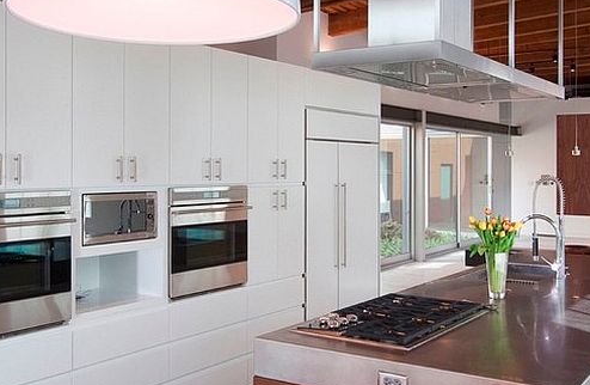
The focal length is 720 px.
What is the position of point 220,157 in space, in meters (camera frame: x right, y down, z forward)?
(-0.45, -0.21, 4.42)

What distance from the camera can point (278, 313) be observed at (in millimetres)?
4900

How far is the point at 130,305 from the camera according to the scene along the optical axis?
3.96 metres

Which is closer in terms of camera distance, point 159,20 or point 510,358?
point 159,20

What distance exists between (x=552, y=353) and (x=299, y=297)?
3.05 metres

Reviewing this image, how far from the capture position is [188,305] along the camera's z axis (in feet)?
13.7

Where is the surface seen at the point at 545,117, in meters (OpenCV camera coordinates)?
(5.04, -1.49, 14.25)

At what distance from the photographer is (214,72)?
4.37m

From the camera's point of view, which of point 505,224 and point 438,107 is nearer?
point 505,224

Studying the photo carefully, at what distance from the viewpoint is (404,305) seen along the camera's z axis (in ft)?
9.57

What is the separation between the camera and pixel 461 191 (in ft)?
42.3

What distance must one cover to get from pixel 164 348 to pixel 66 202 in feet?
3.35

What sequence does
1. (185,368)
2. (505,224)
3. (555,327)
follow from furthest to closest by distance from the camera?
(185,368) > (505,224) > (555,327)

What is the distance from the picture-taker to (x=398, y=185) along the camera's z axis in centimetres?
1073

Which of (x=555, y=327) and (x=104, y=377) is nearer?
(x=555, y=327)

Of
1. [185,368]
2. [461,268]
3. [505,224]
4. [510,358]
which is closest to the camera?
[510,358]

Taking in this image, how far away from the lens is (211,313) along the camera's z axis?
436cm

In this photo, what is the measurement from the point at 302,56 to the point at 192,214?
349cm

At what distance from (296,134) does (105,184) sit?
1679 mm

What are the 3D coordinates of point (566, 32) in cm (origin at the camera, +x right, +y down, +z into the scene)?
(365, -213, 957)

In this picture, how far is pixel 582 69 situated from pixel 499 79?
10.8 metres

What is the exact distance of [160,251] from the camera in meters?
4.11

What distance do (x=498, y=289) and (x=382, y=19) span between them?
1320mm
